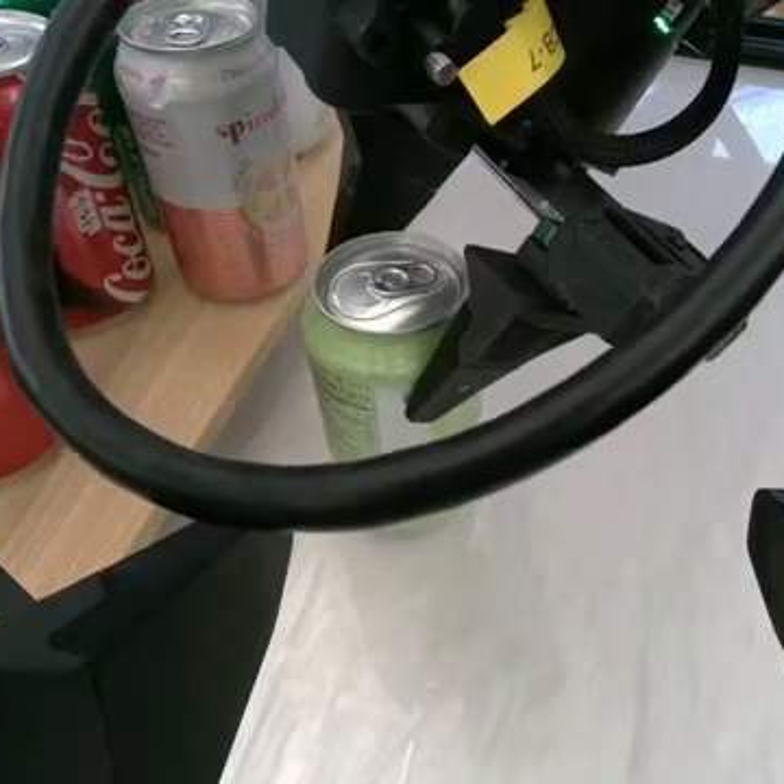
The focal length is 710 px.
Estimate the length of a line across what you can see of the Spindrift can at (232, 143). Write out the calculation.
Physical span: about 6.1 cm
Endpoints: (144, 158), (288, 134)
Apparent span = sqrt((288 - 144)^2 + (158 - 134)^2) = 146 px
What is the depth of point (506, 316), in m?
0.194
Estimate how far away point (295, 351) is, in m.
0.386
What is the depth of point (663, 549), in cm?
31.2
